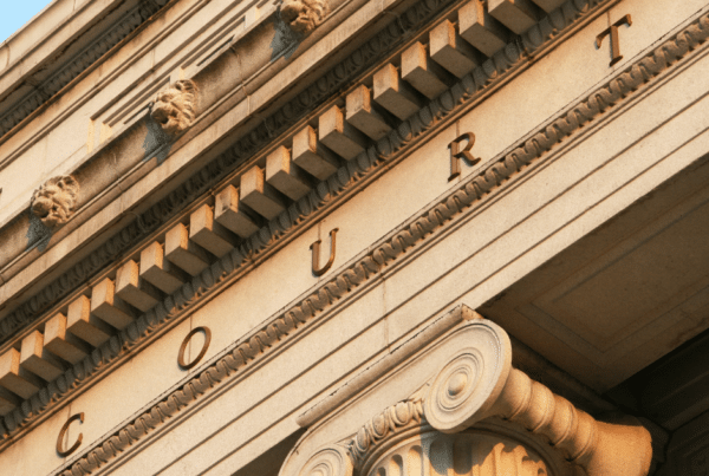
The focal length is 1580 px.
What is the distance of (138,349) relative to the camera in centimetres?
1884

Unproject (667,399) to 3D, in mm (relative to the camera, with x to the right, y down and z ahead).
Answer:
(3210, 1663, 16203)

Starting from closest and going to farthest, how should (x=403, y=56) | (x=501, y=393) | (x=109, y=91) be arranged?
1. (x=501, y=393)
2. (x=403, y=56)
3. (x=109, y=91)

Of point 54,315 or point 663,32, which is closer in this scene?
point 663,32

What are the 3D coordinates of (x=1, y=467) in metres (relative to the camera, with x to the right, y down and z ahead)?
(-4.41, 2.87, 19.73)

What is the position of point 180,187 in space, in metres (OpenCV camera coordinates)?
(-2.04, -0.60, 18.48)

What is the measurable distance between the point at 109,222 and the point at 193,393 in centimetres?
256

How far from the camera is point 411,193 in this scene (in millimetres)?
16453

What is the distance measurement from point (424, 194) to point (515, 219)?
1387mm

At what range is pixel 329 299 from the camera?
16.7m

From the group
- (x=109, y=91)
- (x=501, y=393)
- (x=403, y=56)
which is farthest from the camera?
(x=109, y=91)

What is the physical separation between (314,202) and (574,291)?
12.3 feet

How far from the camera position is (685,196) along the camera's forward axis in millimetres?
14258

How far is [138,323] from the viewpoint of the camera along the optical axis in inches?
744

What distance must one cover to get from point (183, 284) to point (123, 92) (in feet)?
14.3

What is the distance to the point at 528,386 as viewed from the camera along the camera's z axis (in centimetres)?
1441

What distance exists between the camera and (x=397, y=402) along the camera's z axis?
15023 mm

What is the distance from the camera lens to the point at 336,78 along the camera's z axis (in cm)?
1738

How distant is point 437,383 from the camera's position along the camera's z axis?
14.7 metres

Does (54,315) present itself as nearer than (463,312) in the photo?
No

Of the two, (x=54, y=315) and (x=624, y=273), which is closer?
(x=624, y=273)

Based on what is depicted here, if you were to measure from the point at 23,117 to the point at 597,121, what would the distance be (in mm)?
11274

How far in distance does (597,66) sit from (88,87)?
9.63 meters
